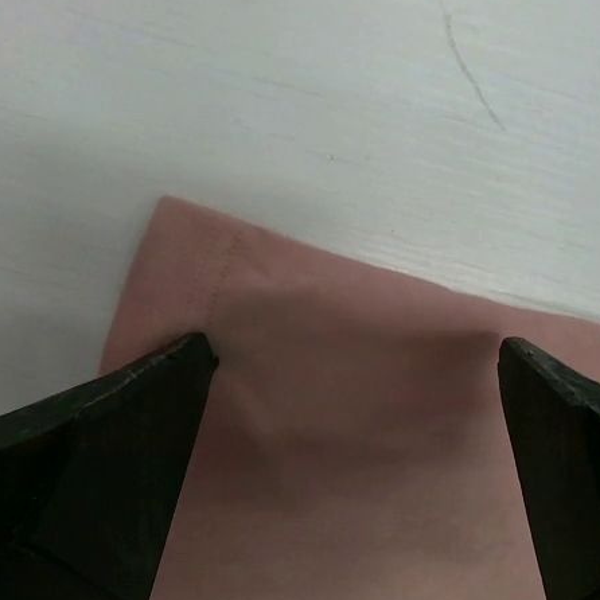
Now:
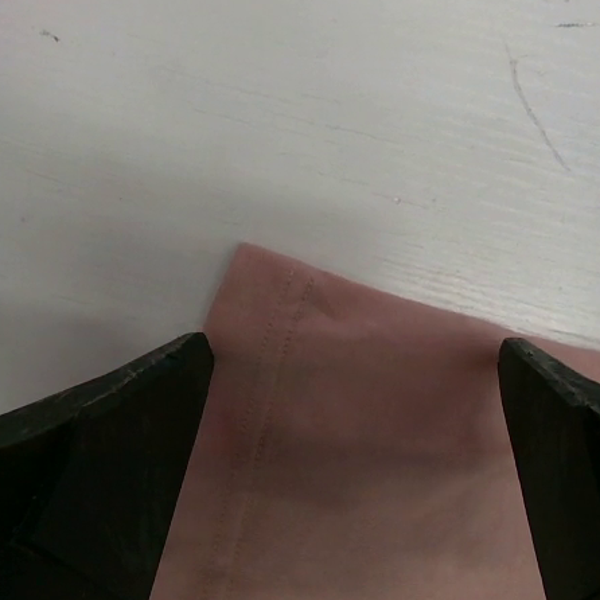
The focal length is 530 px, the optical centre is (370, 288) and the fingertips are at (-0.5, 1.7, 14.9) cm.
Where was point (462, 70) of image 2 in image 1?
[395, 24]
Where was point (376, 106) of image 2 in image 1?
[307, 60]
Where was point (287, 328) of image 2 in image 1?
[213, 284]
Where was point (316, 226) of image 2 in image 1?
[245, 181]
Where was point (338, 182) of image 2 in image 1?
[268, 137]
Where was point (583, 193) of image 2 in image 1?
[517, 151]
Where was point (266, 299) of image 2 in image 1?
[190, 254]
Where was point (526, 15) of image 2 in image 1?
out of view
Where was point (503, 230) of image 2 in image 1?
[438, 189]
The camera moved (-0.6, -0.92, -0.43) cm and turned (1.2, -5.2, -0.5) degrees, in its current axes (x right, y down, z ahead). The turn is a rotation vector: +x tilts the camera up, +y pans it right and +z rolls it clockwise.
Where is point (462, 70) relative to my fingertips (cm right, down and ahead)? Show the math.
Match in image 1: (395, 24)
Lens distortion: small
With the camera's turn undone = (395, 24) rotated by (-1.2, 5.2, 0.5) degrees = (445, 36)
Shift in y = 36 − 70 = -34 px
Pixels from centre = 36 − 288 = -252 px
Depth = (focal length × move down − pixels from centre × move ahead) / shift = (530 × (-0.92) − (-252) × (-0.43)) / (-34) = (-487.6 − 108.36) / (-34) = -595.96 / (-34) = 17.5 cm
Right of the camera = (x − centre x) × depth / focal length = (462 − 370) × 17.5 / 530 = 3.0 cm
Down from the camera = (y − centre y) × depth / focal length = (70 − 288) × 17.5 / 530 = -7.2 cm
Offset = (right, down, depth) − fingertips = (3.0, -7.2, 17.5) − (-0.5, 1.7, 14.9) = (3.5, -8.9, 2.6) cm
Is that point where the fingertips would close? no
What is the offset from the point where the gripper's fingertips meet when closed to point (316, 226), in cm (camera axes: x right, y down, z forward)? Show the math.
Match in image 1: (245, 181)
Lens distortion: small
With the camera's turn undone = (245, 181) rotated by (-1.2, 5.2, 0.5) degrees = (296, 193)
Shift in y = 193 − 226 = -33 px
Pixels from centre = 193 − 288 = -95 px
Depth = (focal length × move down − pixels from centre × move ahead) / shift = (530 × (-0.92) − (-95) × (-0.43)) / (-33) = (-487.6 − 40.85) / (-33) = -528.45 / (-33) = 16.0 cm
Right of the camera = (x − centre x) × depth / focal length = (316 − 370) × 16.0 / 530 = -1.6 cm
Down from the camera = (y − centre y) × depth / focal length = (226 − 288) × 16.0 / 530 = -1.9 cm
Offset = (right, down, depth) − fingertips = (-1.6, -1.9, 16.0) − (-0.5, 1.7, 14.9) = (-1.1, -3.6, 1.1) cm
Is that point where the fingertips would close? no
